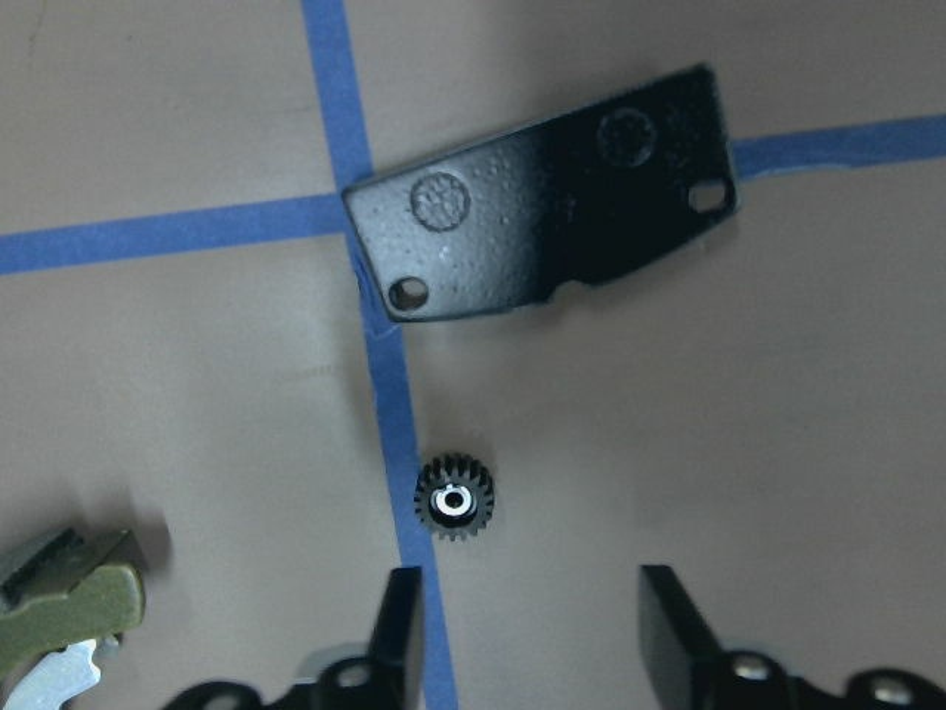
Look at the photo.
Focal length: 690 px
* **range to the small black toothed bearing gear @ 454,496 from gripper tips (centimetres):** 3.8
